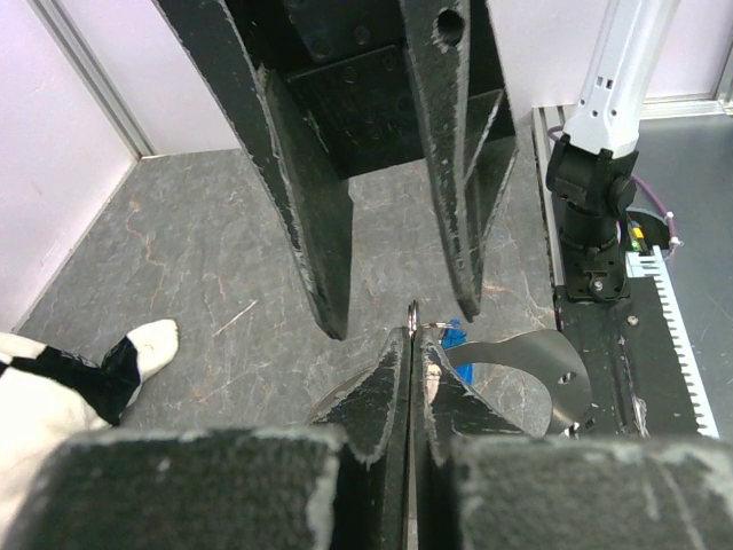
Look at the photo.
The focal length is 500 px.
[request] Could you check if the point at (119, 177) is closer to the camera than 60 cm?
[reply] No.
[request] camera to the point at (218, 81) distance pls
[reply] ~14 cm.
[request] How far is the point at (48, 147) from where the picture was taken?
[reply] ~81 cm.
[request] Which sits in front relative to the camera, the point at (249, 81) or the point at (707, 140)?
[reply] The point at (249, 81).
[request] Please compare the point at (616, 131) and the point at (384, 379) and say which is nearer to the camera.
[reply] The point at (384, 379).
